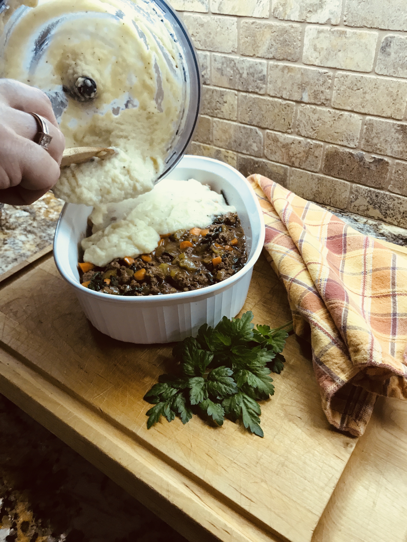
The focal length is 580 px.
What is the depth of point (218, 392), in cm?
51.6
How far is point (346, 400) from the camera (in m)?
0.516
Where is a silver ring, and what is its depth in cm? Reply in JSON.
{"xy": [42, 131], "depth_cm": 40.3}
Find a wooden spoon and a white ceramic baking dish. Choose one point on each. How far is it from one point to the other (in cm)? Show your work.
Wooden spoon: at (84, 154), depth ≈ 55.2 cm
White ceramic baking dish: at (166, 307), depth ≈ 53.1 cm
Gap in the image plane ≈ 16.5 cm
Depth gap = 55.2 - 53.1 = 2.1 cm
Total distance = sqrt(gap in the image plane^2 + depth gap^2) = sqrt(16.5^2 + 2.1^2) = 16.6 cm
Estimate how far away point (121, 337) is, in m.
0.575
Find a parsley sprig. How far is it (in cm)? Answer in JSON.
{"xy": [221, 373], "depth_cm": 51.9}
